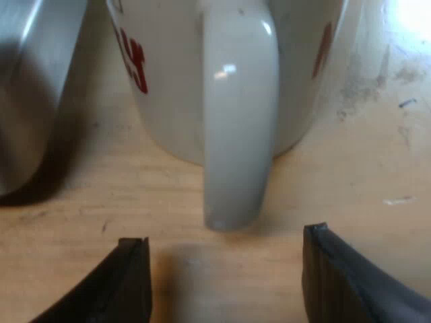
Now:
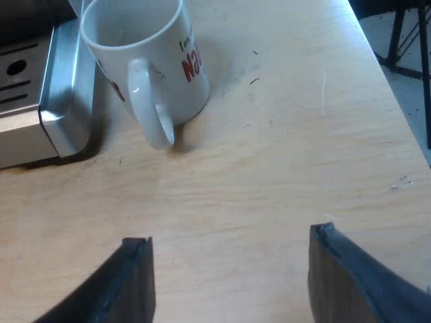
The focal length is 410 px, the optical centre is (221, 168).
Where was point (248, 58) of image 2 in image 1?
[386, 56]
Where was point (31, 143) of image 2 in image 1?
out of view
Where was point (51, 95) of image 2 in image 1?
out of view
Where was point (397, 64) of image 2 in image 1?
hidden
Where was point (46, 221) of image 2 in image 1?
out of view
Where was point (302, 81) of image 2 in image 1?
out of view
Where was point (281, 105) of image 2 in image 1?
out of view
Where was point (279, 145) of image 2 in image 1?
out of view
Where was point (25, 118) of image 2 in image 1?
out of view
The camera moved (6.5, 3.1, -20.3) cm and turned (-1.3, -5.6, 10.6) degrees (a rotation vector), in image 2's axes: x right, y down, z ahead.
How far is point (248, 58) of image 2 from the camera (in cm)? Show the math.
In image 1: (386, 56)
Lens distortion: small
With the camera's turn undone = (386, 56) rotated by (1.3, 5.6, -10.6) degrees = (410, 7)
Disparity in x = 410 − 248 = 162 px
Pixels from centre = 410 − 221 = 189 px
Depth = (focal length × move right − pixels from centre × move ahead) / disparity = (410 × 6.5 − 189 × (-20.3)) / 162 = (2665 − (-3836.7)) / 162 = 6501.7 / 162 = 40.1 cm
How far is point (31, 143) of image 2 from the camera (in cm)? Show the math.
In image 1: out of view, so can't triangulate
Depth ≈ 34.1 cm
